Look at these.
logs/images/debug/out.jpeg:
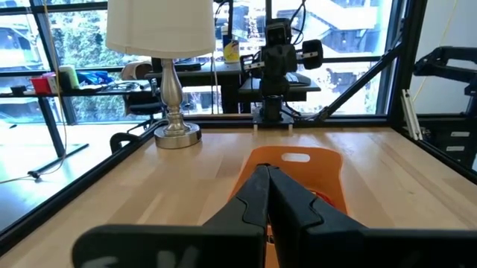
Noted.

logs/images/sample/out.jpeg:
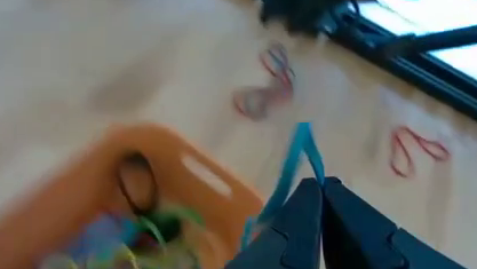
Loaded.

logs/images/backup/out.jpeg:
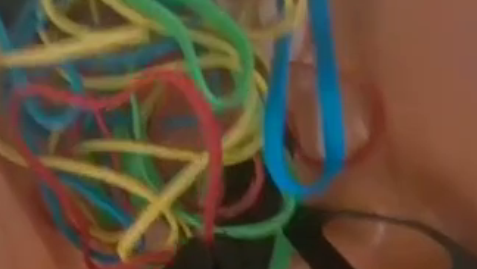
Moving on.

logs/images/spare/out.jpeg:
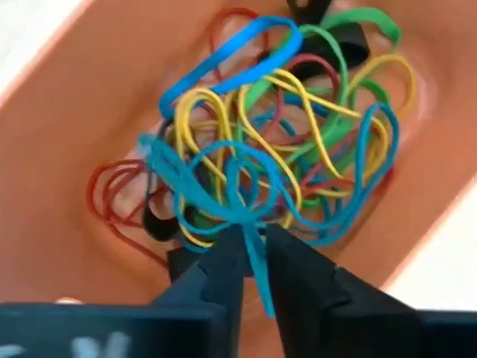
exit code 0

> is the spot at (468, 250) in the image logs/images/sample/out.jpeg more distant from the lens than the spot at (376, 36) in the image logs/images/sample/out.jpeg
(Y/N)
N.
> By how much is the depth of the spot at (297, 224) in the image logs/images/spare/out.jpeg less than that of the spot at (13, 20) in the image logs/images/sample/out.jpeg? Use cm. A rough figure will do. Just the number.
27
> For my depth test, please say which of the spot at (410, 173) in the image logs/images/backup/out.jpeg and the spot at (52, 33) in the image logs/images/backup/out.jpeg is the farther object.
spot at (410, 173) in the image logs/images/backup/out.jpeg
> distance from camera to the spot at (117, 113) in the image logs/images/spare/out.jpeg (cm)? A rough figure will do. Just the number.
14
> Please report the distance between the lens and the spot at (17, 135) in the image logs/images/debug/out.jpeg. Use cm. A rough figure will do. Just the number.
353
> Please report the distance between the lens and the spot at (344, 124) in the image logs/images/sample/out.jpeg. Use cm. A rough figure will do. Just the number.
45
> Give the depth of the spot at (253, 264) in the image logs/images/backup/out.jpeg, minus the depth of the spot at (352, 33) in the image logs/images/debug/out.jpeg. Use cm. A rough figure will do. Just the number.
-229
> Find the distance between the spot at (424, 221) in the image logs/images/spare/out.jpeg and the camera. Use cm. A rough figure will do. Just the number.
13
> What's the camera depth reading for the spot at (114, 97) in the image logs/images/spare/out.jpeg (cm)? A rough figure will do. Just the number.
13
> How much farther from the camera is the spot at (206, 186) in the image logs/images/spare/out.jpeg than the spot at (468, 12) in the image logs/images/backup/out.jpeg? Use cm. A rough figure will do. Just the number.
2
